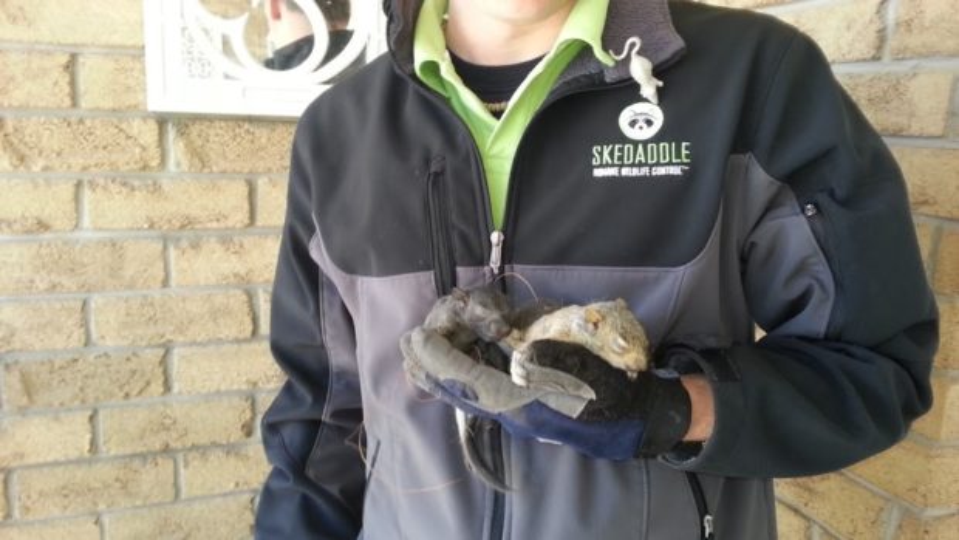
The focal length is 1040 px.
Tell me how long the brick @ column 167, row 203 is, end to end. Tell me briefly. Probably 0.19m.
